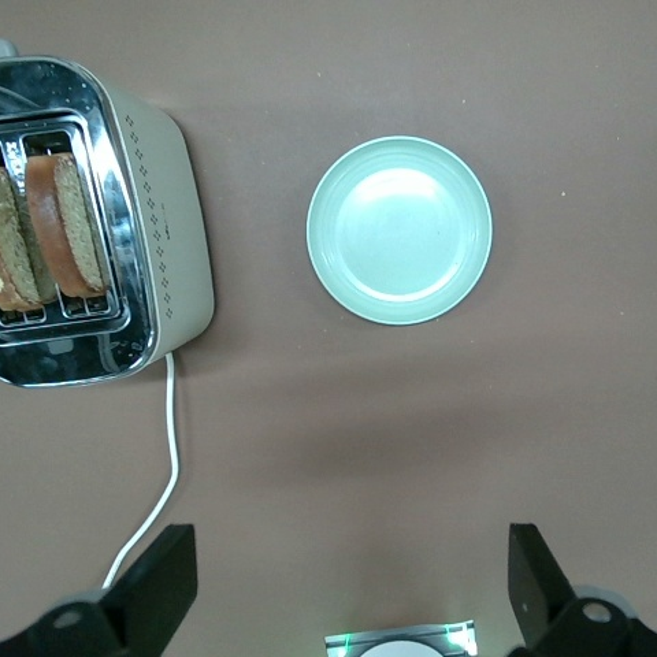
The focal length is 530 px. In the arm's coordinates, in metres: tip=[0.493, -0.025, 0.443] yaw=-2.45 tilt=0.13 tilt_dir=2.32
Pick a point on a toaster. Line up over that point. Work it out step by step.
Toaster: pixel (17, 108)
Spot straight below the gripper: (375, 304)
Gap right in the picture ≈ -0.256 m
Gap up in the picture ≈ 0.180 m
Picture right, in the arm's axes = (cos(yaw), sin(yaw)) = (cos(-2.45), sin(-2.45)) = (-0.770, -0.638)
Picture up, in the arm's axes = (-sin(yaw), cos(yaw)) = (0.638, -0.770)
Move = gap right · picture right + gap up · picture up = -0.256 · (-0.770, -0.638) + 0.180 · (0.638, -0.770) = (0.312, 0.025) m
New position = tip + move = (0.493, -0.025) + (0.312, 0.025) = (0.805, 0.000) m
Length of the move = √(0.312² + 0.025²) = 0.313 m
Already lined up (within 0.02 m)? 0.313 ≥ 0.02, so no
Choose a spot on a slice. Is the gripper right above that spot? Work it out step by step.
Slice: pixel (52, 185)
Spot straight below the gripper: (375, 304)
Gap right in the picture ≈ -0.215 m
Gap up in the picture ≈ 0.122 m
Picture right, in the arm's axes = (cos(yaw), sin(yaw)) = (cos(-2.45), sin(-2.45)) = (-0.770, -0.638)
Picture up, in the arm's axes = (-sin(yaw), cos(yaw)) = (0.638, -0.770)
Move = gap right · picture right + gap up · picture up = -0.215 · (-0.770, -0.638) + 0.122 · (0.638, -0.770) = (0.243, 0.043) m
New position = tip + move = (0.493, -0.025) + (0.243, 0.043) = (0.736, 0.018) m
Length of the move = √(0.243² + 0.043²) = 0.247 m
Lined up (within 0.02 m)? 0.247 ≥ 0.02, so no
